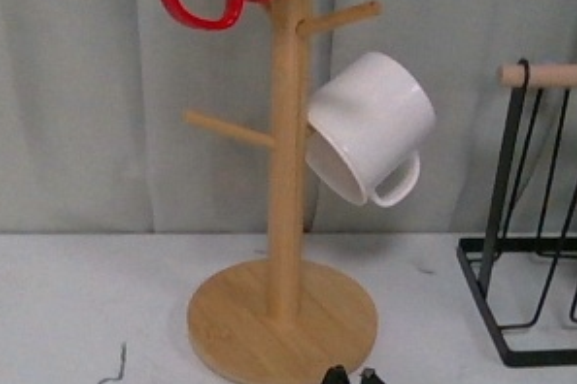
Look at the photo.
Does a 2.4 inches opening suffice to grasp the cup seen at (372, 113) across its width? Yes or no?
No.

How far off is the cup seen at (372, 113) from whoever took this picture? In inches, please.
About 17.8 inches.

